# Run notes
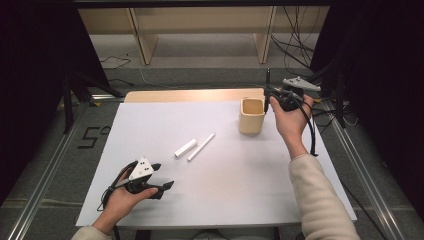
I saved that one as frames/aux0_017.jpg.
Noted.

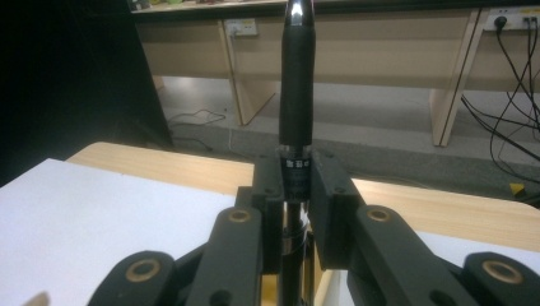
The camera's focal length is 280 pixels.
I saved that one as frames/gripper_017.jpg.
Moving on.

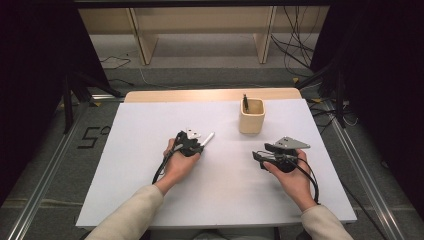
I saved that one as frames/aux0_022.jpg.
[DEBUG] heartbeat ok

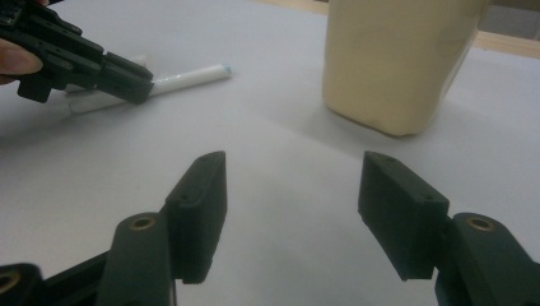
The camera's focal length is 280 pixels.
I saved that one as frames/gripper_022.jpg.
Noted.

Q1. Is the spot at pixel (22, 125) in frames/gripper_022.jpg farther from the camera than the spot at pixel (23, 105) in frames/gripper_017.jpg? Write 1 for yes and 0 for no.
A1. 0

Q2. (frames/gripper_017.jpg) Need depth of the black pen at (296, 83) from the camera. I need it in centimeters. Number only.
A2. 9.3

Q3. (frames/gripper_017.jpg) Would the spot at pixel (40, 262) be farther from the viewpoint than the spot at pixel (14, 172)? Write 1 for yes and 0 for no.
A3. 0

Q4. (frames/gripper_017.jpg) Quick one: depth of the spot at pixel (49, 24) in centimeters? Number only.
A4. 107.6

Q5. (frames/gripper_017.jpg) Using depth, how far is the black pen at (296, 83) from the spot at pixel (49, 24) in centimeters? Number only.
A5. 139.8

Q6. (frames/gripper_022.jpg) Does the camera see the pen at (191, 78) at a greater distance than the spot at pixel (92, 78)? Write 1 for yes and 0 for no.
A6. 1

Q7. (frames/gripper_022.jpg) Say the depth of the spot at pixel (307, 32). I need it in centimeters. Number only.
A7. 33.6

